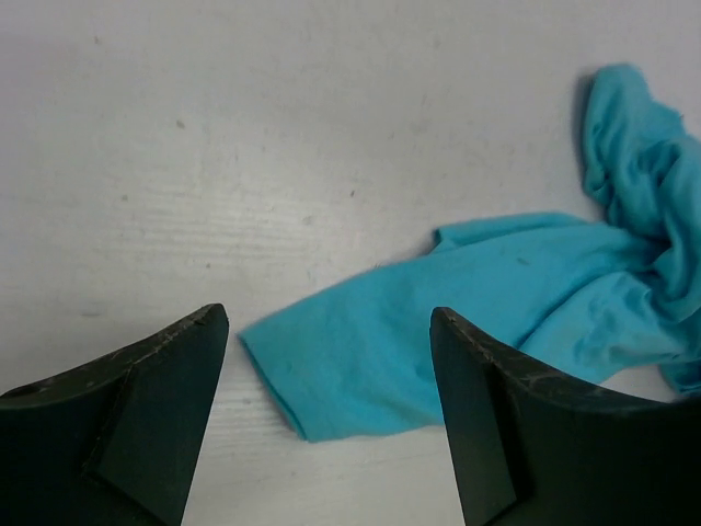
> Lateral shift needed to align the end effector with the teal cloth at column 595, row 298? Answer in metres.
Right: 0.185 meters.
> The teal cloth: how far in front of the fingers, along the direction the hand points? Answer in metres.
0.095 meters.
